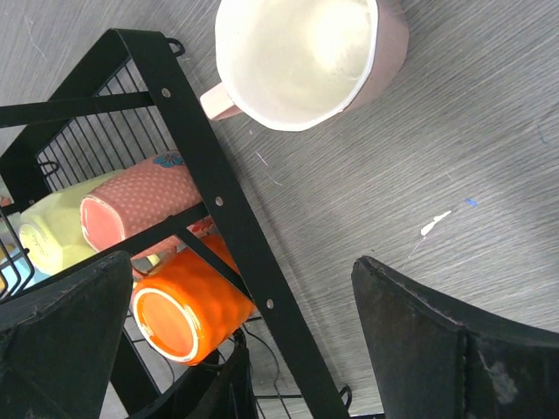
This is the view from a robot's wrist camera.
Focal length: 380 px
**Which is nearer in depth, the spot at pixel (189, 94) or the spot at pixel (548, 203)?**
The spot at pixel (548, 203)

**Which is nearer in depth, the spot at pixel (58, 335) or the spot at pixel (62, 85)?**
The spot at pixel (58, 335)

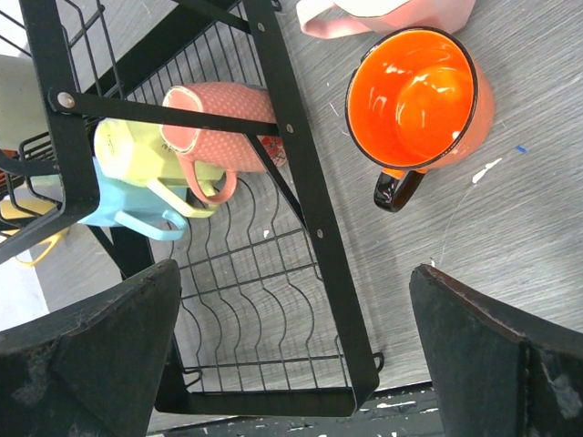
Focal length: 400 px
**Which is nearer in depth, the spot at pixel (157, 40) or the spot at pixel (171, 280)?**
The spot at pixel (171, 280)

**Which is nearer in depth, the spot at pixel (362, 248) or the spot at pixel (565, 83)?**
The spot at pixel (565, 83)

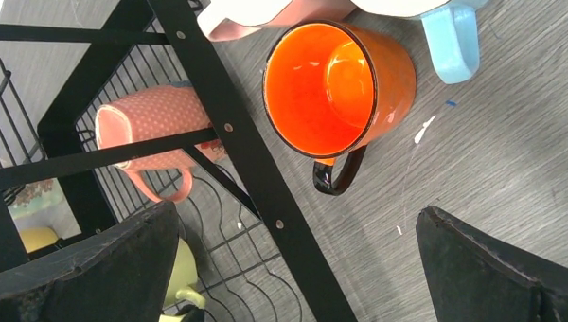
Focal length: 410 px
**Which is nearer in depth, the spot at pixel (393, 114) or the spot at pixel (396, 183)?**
The spot at pixel (393, 114)

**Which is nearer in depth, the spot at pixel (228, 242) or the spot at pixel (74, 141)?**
The spot at pixel (228, 242)

